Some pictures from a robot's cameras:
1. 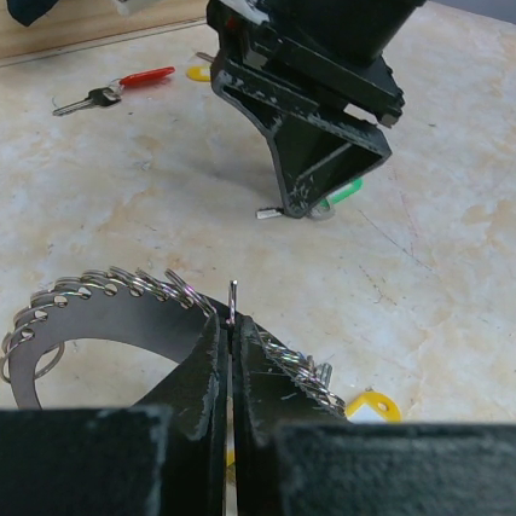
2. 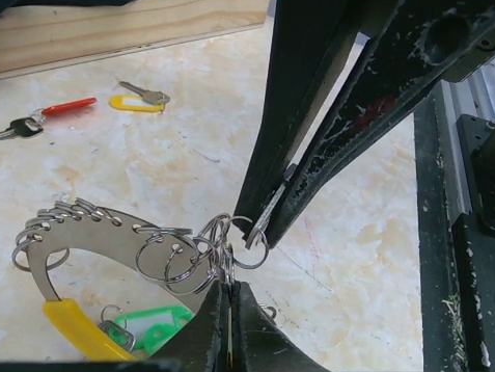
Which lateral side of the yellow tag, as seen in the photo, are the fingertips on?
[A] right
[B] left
A
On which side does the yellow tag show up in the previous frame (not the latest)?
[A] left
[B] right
B
